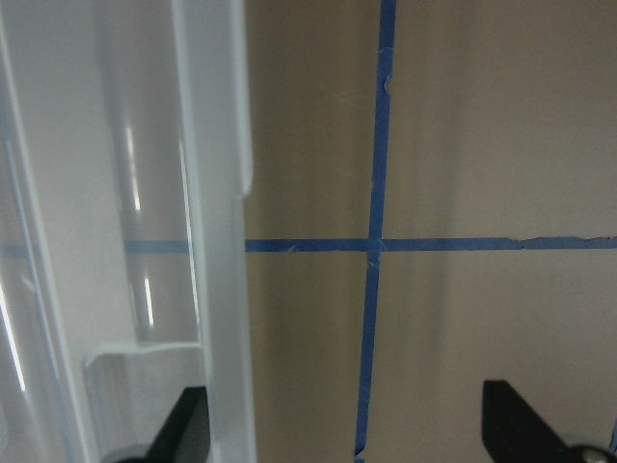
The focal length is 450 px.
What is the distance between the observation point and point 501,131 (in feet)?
1.03

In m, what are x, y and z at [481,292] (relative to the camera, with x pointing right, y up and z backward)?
(0.135, -0.048, -0.355)

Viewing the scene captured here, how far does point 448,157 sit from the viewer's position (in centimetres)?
31.7

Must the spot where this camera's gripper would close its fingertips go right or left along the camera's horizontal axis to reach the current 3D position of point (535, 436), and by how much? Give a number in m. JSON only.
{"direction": "right", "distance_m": 0.044}

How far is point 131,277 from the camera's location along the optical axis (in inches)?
13.09

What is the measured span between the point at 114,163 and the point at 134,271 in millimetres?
80

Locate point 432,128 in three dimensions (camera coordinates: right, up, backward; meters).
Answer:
(0.084, 0.071, -0.310)

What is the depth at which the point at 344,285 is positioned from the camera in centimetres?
34.6

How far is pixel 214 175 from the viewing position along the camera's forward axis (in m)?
0.31

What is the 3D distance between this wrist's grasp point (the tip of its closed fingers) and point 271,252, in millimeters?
183

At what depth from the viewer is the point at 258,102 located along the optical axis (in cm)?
29.8

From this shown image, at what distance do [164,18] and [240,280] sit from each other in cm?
18.3

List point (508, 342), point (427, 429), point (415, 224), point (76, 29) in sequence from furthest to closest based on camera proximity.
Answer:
point (427, 429), point (508, 342), point (415, 224), point (76, 29)

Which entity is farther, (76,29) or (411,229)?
(411,229)

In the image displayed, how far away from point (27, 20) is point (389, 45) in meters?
0.23

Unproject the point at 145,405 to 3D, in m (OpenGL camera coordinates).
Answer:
(-0.137, -0.144, -0.370)

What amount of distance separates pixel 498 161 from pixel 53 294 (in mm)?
340

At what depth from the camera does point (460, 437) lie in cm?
40.3

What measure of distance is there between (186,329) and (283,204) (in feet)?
0.41

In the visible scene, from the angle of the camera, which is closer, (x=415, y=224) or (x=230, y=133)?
(x=230, y=133)

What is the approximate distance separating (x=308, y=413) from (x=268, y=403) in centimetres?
3.6

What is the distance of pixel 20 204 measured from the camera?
309 mm

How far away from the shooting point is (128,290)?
33.6 centimetres

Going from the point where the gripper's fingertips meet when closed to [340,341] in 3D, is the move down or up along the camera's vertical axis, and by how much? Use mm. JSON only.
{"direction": "down", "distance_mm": 31}

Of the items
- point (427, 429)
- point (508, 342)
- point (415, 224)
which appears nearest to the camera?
point (415, 224)

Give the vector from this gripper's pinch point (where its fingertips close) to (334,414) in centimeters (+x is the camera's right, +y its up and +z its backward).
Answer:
(0.8, -9.9, -22.6)

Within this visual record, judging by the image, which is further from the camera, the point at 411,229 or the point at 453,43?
the point at 411,229
